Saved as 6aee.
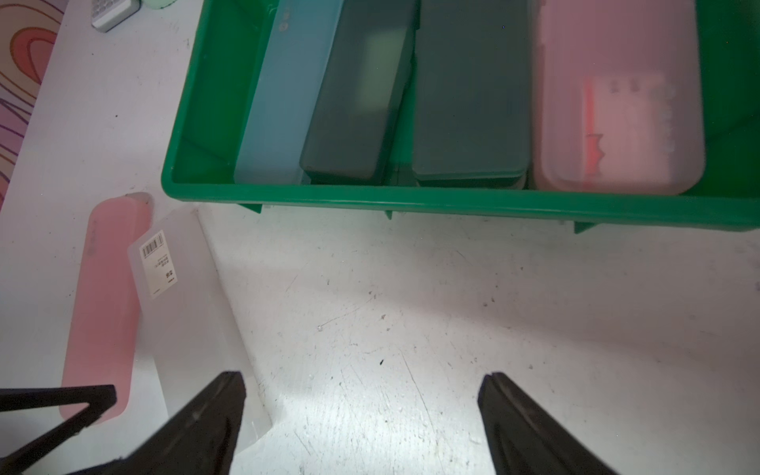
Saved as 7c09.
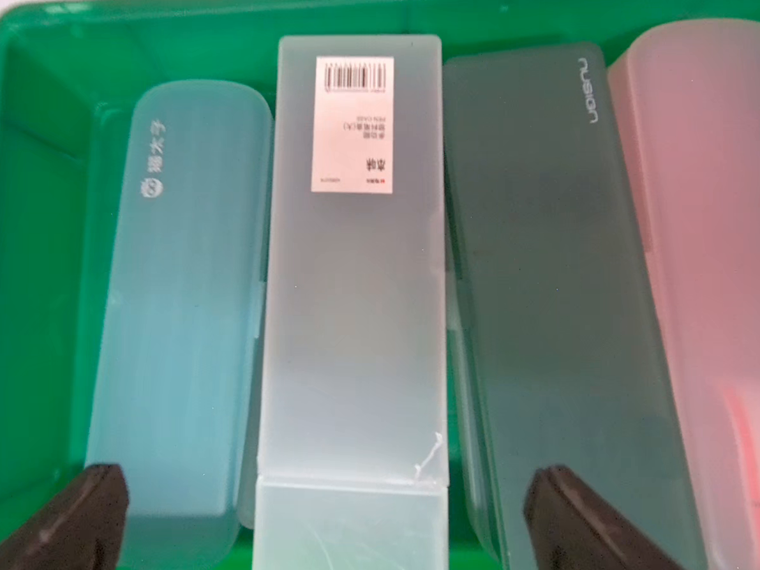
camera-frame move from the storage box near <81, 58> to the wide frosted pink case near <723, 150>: 11 inches to the right, 2 inches down and 1 inch back
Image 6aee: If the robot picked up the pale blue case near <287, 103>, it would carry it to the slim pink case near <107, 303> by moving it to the left in the frame.
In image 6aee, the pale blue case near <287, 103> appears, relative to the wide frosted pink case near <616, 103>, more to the left.
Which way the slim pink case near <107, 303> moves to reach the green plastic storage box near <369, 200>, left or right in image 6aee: right.
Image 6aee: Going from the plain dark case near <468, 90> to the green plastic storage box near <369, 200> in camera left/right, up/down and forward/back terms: 3 inches to the left, 3 inches down and 0 inches back.
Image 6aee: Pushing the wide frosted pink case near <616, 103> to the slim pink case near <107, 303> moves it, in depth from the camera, farther
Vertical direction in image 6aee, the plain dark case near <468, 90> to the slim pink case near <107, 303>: down.
